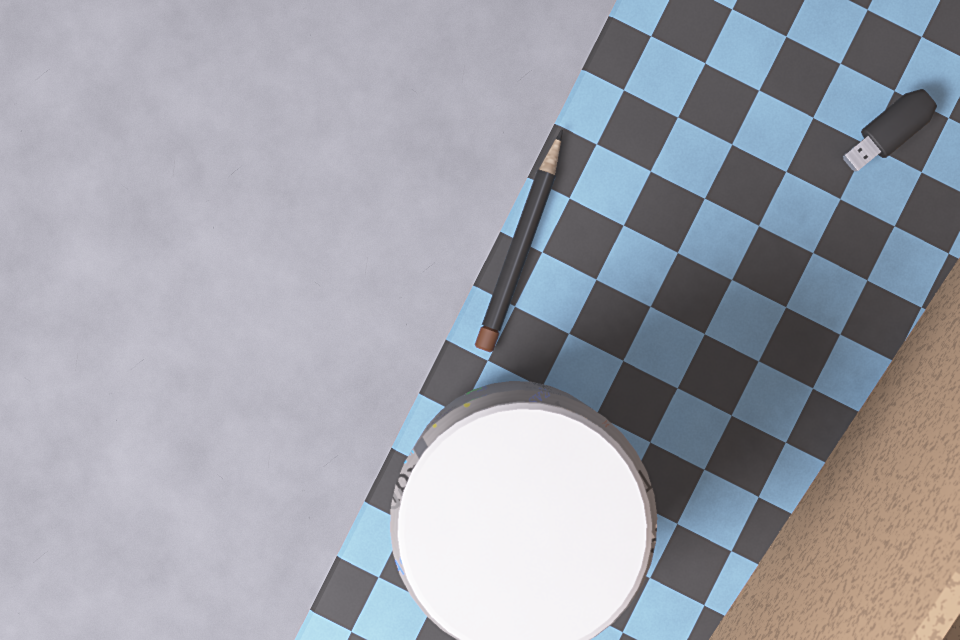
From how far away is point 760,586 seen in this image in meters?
0.663

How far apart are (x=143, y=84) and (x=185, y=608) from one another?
426 millimetres

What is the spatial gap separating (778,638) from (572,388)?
0.464ft

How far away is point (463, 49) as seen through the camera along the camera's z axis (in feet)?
4.626

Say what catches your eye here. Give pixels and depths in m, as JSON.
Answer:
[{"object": "jar", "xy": [522, 517], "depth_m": 0.556}]

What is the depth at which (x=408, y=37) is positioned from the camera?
1.410 m

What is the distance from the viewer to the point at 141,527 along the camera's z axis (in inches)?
55.41

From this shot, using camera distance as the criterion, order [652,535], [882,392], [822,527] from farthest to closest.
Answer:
[882,392], [822,527], [652,535]

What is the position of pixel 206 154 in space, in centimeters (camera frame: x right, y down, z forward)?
(-22.2, -13.4, 140.9)

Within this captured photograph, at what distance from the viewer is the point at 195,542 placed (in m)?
1.407

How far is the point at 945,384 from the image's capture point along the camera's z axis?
59.4cm

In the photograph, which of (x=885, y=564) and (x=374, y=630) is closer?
(x=885, y=564)

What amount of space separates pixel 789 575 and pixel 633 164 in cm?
17.3

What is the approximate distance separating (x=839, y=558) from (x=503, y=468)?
0.398 ft

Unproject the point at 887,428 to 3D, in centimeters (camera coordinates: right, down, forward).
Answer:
(14.8, 3.9, 63.0)

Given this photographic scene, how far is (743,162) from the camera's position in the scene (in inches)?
27.16

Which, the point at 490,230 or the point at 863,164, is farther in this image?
the point at 490,230

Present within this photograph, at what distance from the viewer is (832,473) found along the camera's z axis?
666 mm
